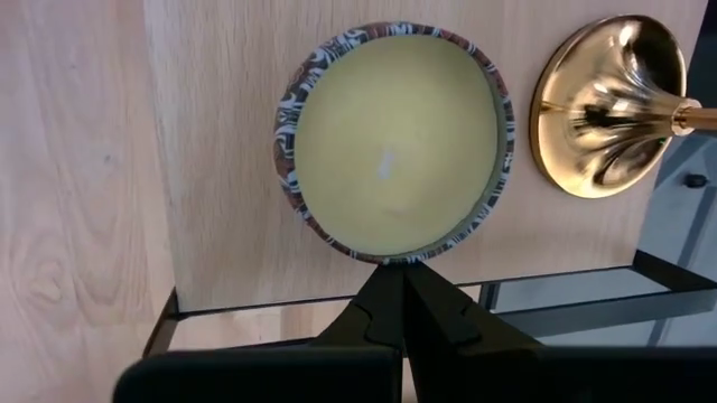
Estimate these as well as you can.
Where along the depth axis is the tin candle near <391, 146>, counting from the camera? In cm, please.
~9.1 centimeters.
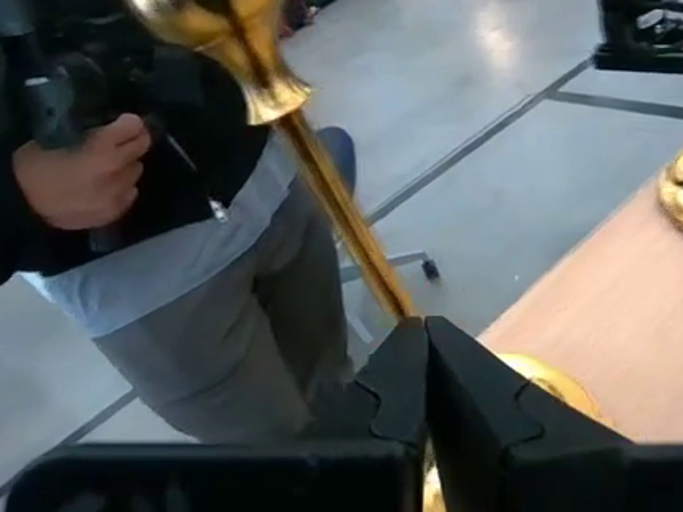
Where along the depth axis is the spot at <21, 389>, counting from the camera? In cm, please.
~231.6 centimeters.
